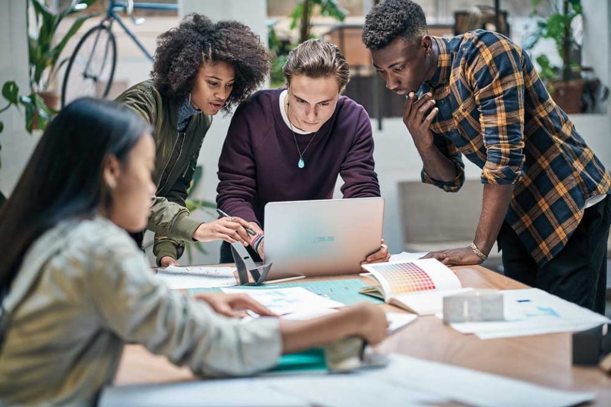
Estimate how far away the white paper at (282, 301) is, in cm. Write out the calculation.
Edges: (221, 288), (344, 306)
Physical span ~ 28.9 cm
Span in the image = sqrt((344 - 221)**2 + (306 - 288)**2) = 124 px
Focal length ~ 670 px
Distance from the camera = focal length * physical span / span in the image = 670 * 28.9 / 124 = 156.2 cm
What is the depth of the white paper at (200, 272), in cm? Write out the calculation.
Edges: (156, 271), (234, 271)
Physical span ~ 22.8 cm
Span in the image = 234 - 156 = 78 px
Distance from the camera = focal length * physical span / span in the image = 670 * 22.8 / 78 = 195.8 cm
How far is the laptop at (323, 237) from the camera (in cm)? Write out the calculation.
Edges: (263, 241), (382, 235)
Physical span ~ 32.1 cm
Span in the image = sqrt((382 - 263)**2 + (241 - 235)**2) = 119 px
Distance from the camera = focal length * physical span / span in the image = 670 * 32.1 / 119 = 180.7 cm
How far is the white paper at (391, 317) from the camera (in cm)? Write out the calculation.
Edges: (280, 317), (412, 322)
Physical span ~ 27.6 cm
Span in the image = sqrt((412 - 280)**2 + (322 - 317)**2) = 132 px
Distance from the camera = focal length * physical span / span in the image = 670 * 27.6 / 132 = 140.1 cm
